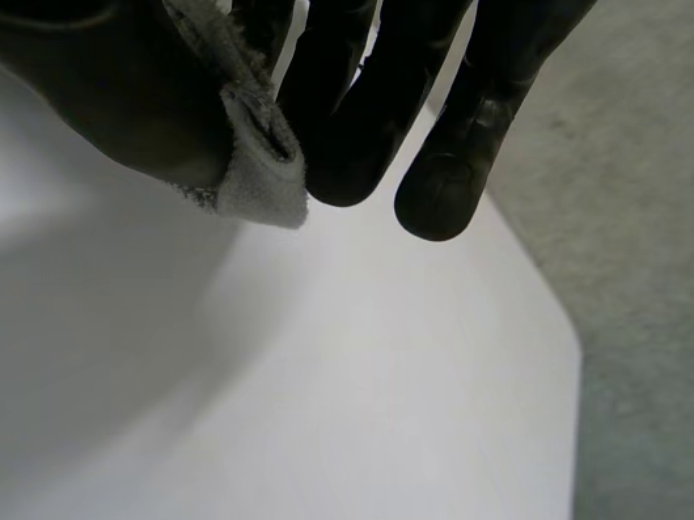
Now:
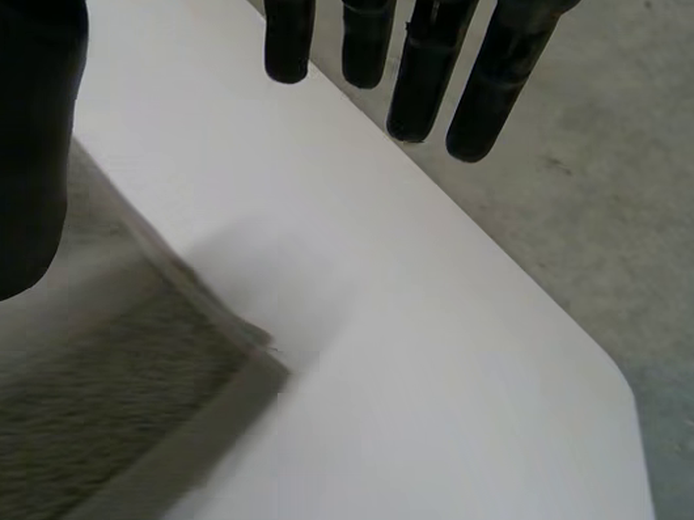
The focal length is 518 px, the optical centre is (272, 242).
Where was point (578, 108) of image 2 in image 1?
[594, 72]
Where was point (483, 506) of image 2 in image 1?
[431, 406]
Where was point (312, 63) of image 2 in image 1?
out of view
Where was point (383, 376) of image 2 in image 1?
[362, 279]
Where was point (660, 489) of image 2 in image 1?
[583, 442]
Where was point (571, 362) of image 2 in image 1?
[533, 312]
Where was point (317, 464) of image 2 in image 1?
[292, 337]
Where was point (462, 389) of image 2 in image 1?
[431, 308]
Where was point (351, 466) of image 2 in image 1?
[322, 347]
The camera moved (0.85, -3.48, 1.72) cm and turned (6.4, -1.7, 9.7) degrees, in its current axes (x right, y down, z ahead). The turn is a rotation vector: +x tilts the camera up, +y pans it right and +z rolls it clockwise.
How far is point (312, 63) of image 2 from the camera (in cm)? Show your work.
Match in image 1: out of view, so can't triangulate
Depth ≈ 65.0 cm
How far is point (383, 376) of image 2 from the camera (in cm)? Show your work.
Match in image 1: (362, 279)
Lens distortion: small
With the camera's turn undone = (362, 279) rotated by (-6.4, 1.7, -9.7) degrees = (389, 321)
Shift in y = 321 - 376 = -55 px
Pixels from centre = 321 - 242 = 79 px
Depth = (focal length * move down - pixels from centre * move ahead) / shift = (518 * (-3.48) - 79 * 1.72) / (-55) = (-1802.64 - 135.88) / (-55) = -1938.52 / (-55) = 35.2 cm
